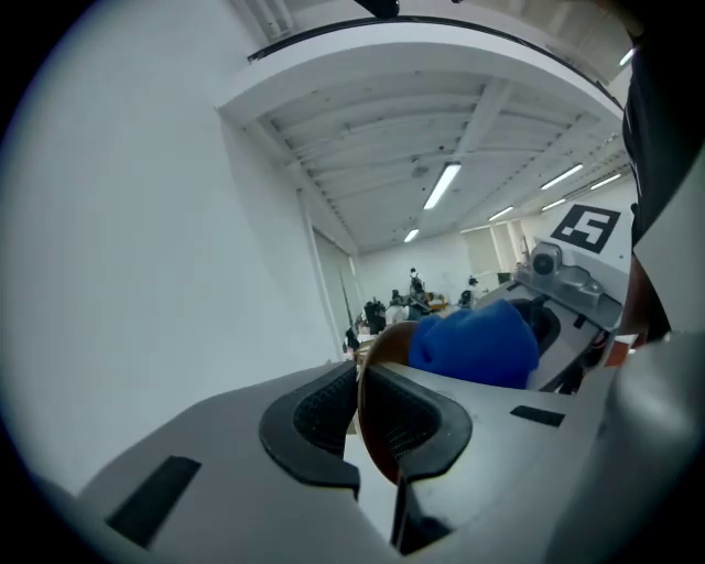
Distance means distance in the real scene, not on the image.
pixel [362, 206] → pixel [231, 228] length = 251 cm
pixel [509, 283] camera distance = 14 cm
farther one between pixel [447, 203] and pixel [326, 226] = Pixel [447, 203]
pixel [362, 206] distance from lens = 280 cm
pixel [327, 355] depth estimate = 136 cm
